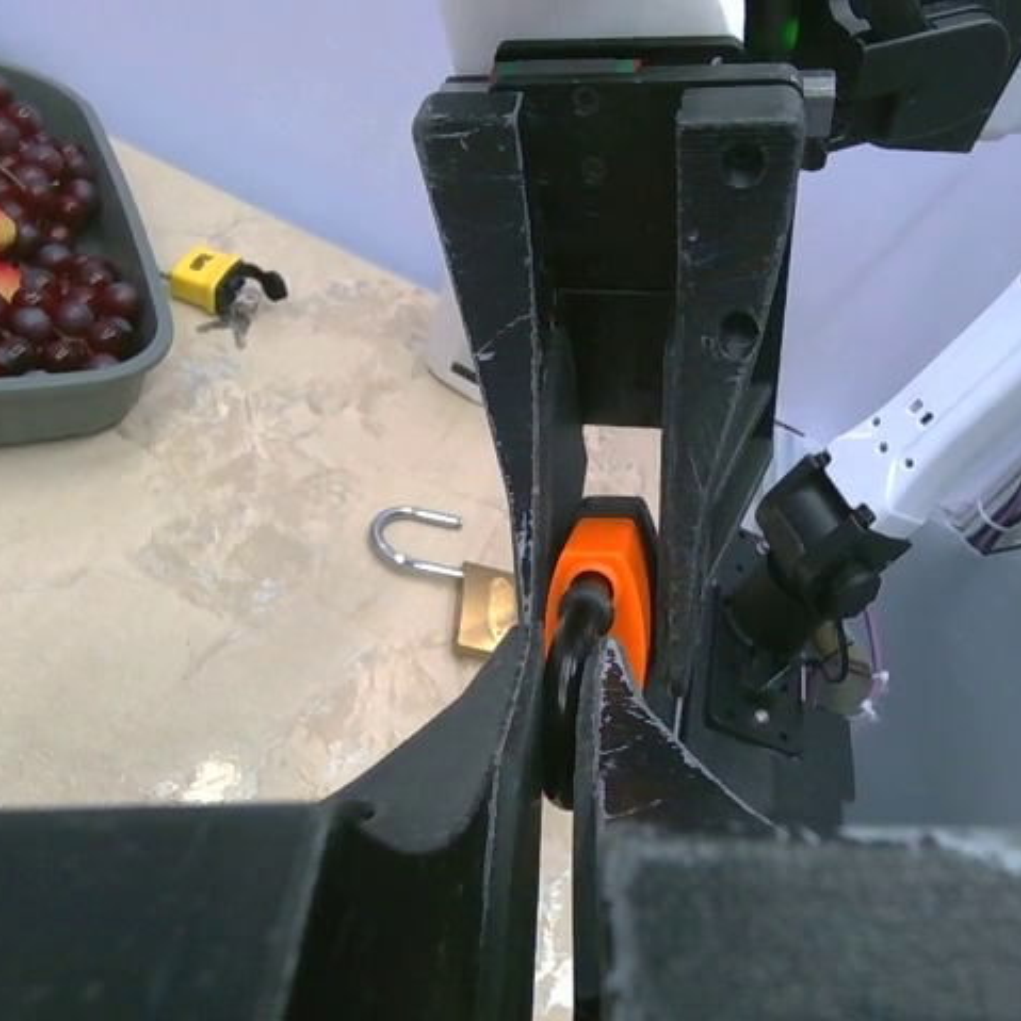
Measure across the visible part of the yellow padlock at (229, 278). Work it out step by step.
Actual span ≈ 4.7 cm
Edge pixels: (215, 314), (239, 257)
Span in the image = √((239 - 215)² + (314 - 257)²) = 62 px
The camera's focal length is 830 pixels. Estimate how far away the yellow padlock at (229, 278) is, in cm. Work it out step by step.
Depth = focal length · actual span / span in the image = 830 · 4.7 / 62 = 62.9 cm
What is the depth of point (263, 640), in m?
0.448
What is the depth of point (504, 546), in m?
0.571
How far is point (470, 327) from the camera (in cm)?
17.5
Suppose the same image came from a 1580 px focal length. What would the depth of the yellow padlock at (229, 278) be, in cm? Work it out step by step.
Depth = focal length · actual span / span in the image = 1580 · 4.7 / 62 = 119.8 cm
